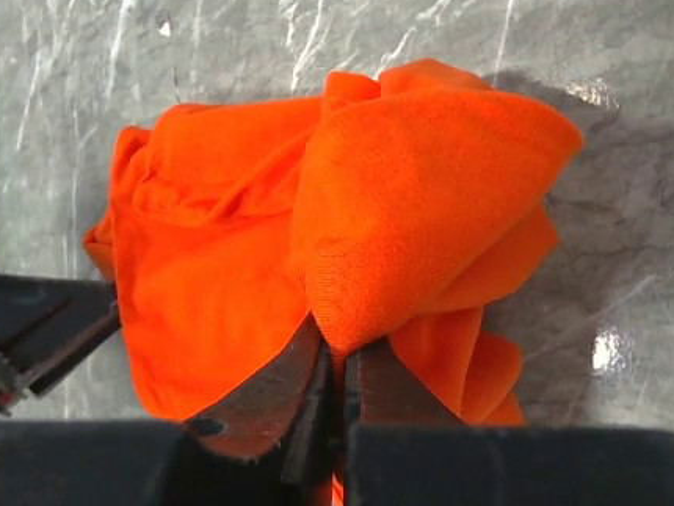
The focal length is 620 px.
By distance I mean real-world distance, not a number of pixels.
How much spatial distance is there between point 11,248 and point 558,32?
0.459m

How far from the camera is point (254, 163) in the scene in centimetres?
31.1

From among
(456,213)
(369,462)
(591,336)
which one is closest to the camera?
(369,462)

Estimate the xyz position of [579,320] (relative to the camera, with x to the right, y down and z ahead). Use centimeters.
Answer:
(9.9, 2.8, 24.8)

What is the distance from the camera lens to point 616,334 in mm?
239

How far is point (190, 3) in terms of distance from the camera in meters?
0.351

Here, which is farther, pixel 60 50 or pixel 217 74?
pixel 60 50

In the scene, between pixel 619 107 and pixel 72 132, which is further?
pixel 72 132

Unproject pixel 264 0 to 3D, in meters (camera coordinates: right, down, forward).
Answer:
(-0.038, -0.131, 0.319)

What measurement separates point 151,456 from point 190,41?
35.7 cm

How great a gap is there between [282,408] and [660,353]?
198 mm

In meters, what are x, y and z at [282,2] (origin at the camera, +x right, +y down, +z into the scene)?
(-0.027, -0.128, 0.312)

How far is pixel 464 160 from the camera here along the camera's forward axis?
0.145 meters

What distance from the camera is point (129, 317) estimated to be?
36.0cm

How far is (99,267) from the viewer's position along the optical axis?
1.369 feet

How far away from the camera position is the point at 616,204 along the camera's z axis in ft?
0.760

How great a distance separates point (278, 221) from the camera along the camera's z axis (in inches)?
11.98

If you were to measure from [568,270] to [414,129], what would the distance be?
0.132 meters

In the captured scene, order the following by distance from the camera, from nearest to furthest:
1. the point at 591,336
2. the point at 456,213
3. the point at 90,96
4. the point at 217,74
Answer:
the point at 456,213 → the point at 591,336 → the point at 217,74 → the point at 90,96

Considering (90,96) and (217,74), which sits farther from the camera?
(90,96)

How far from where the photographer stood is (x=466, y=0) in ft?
0.836

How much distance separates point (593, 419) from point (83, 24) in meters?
0.388
